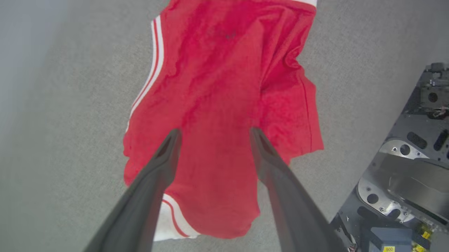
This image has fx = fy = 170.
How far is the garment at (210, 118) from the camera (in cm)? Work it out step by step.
True size ~ 22.5 cm
Edge pixels: (129, 120), (317, 117)
Apparent size = sqrt((317 - 129)**2 + (120 - 117)**2) = 188 px
Depth = focal length * true size / apparent size = 170 * 22.5 / 188 = 20.3 cm
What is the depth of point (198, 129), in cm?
19.9
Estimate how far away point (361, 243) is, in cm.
43.2
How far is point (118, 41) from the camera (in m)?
0.239
